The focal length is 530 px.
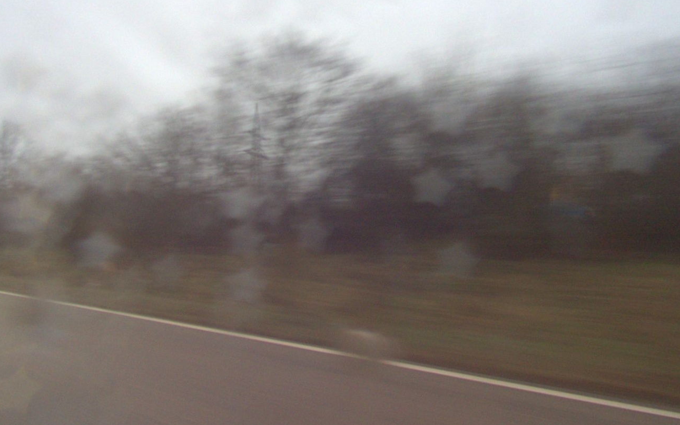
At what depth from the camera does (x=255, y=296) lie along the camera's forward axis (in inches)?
416

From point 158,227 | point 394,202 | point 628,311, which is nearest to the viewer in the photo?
point 628,311

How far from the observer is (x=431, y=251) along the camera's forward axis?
10245 mm

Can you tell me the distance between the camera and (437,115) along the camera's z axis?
1226cm

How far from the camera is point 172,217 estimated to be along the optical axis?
1532 centimetres

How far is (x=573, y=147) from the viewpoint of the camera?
390 inches

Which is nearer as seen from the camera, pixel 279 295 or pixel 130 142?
pixel 279 295

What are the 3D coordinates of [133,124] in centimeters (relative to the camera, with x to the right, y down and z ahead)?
(-791, -330, 1939)

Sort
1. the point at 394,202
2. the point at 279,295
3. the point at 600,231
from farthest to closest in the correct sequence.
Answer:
the point at 394,202 → the point at 279,295 → the point at 600,231

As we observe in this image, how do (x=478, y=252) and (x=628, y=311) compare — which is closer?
(x=628, y=311)

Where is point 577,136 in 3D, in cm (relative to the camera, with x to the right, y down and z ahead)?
(426, -134, 1015)

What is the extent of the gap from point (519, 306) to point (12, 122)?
1250 inches

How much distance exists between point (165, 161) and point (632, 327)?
14097 mm

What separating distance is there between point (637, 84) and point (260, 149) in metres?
11.0

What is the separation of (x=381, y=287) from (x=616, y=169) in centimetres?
432

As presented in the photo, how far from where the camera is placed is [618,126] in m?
9.88

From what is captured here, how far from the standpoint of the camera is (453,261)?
382 inches

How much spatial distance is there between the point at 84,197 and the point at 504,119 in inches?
593

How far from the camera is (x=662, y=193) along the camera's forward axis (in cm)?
874

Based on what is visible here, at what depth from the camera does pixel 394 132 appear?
12.2 metres

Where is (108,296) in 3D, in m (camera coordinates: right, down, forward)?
(-5.07, 1.80, 10.98)

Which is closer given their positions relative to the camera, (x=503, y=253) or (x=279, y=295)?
(x=503, y=253)

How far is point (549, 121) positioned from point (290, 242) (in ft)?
19.7
